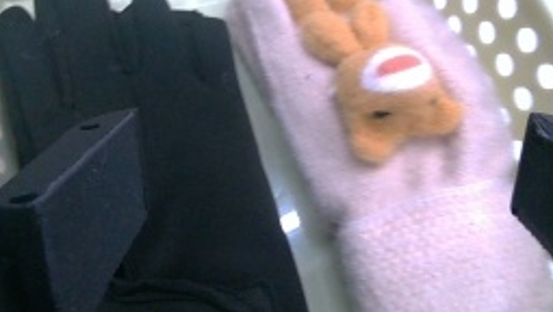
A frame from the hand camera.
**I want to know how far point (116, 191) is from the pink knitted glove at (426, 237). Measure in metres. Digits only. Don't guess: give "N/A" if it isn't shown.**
0.107

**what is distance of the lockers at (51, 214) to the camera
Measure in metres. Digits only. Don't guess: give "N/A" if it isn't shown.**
N/A

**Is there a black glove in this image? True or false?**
true

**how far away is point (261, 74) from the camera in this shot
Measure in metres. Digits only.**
0.210

